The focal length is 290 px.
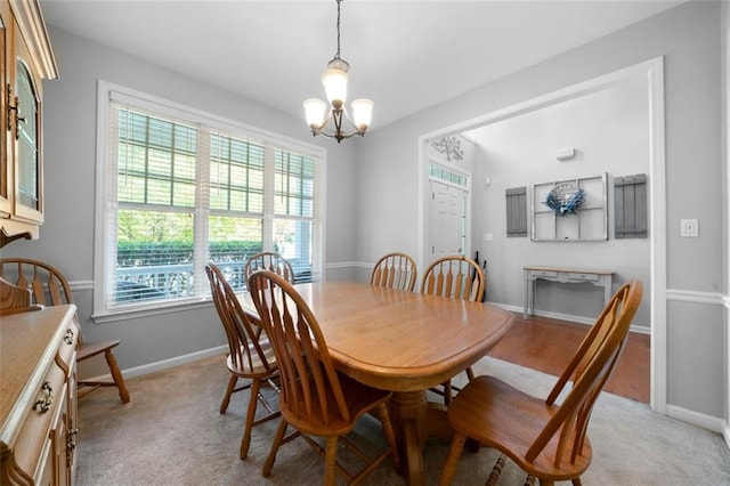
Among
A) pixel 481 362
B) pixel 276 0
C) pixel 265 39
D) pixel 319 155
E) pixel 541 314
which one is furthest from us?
pixel 541 314

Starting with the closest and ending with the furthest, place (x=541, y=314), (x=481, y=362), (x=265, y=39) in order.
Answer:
(x=265, y=39), (x=481, y=362), (x=541, y=314)

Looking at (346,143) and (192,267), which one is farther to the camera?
(346,143)

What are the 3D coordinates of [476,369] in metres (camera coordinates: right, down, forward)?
(0.97, 1.10, 2.49)

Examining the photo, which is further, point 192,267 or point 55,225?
point 192,267

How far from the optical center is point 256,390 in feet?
4.96

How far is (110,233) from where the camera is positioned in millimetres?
2211

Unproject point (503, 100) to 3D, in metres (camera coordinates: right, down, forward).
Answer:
(1.25, -1.28, 2.57)

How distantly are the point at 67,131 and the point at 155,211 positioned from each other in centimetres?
74

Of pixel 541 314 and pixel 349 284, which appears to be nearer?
pixel 349 284

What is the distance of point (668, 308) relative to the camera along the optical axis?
1.82 m

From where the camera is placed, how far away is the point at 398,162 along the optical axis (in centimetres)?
350

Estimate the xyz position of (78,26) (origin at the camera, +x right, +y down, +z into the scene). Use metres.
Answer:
(-1.99, -1.50, 1.99)

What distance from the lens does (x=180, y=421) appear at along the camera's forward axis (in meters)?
1.72

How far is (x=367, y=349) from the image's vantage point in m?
1.01

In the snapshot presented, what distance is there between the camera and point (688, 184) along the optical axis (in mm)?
1762

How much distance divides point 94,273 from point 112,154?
0.91m

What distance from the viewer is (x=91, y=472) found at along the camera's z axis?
52.5 inches

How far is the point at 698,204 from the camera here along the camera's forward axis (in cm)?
173

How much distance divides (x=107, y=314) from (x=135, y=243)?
0.57 metres

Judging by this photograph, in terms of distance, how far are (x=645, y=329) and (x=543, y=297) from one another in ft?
3.58

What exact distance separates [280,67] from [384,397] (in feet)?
8.56

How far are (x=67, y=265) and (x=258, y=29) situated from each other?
84.7 inches
